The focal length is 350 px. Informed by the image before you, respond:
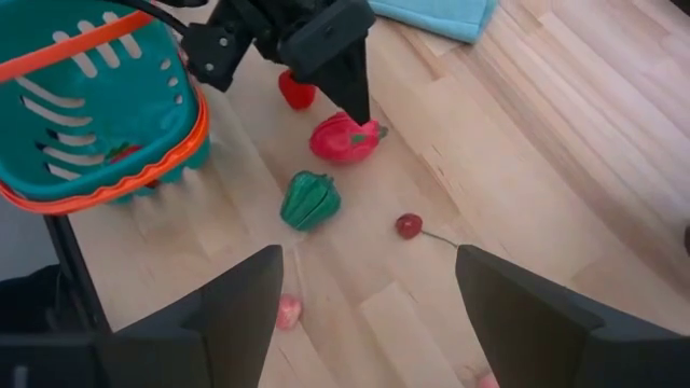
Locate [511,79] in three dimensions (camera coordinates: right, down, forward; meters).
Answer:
(0.193, -0.132, 0.395)

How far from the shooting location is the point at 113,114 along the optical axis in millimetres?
366

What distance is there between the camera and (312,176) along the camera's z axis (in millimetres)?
315

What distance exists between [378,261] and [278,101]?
0.671ft

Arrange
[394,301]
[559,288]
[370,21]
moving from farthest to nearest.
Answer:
[394,301] → [370,21] → [559,288]

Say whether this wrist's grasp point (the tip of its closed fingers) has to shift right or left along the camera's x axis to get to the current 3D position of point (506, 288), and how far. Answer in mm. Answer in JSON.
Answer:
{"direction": "right", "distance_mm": 27}

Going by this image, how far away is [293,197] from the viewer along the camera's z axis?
12.27 inches

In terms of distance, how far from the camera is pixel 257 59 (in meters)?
0.41

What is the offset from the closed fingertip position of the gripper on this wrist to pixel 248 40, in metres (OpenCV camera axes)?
(-0.074, -0.124, 0.128)

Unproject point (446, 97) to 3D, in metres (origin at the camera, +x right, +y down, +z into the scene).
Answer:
(0.116, -0.108, 0.388)

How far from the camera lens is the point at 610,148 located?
1.208 ft

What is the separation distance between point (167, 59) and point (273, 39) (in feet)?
0.55

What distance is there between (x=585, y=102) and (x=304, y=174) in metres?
0.32

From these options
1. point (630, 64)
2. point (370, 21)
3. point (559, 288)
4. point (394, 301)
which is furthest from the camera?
point (630, 64)

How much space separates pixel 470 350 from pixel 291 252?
0.605 ft

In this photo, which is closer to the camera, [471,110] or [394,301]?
[394,301]

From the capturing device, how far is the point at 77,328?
0.957 feet

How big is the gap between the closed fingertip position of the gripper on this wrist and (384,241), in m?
0.23

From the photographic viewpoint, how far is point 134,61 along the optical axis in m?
0.36

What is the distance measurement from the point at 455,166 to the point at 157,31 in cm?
31.2

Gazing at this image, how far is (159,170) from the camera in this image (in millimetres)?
281

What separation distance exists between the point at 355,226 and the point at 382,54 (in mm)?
209

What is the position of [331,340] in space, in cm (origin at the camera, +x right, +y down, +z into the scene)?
(-1.0, 12.9, 31.1)

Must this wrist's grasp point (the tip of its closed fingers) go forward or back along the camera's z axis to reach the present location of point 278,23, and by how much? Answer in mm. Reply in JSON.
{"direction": "forward", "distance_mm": 121}

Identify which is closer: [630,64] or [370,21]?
[370,21]

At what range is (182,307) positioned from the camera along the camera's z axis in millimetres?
65

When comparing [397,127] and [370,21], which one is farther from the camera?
[397,127]
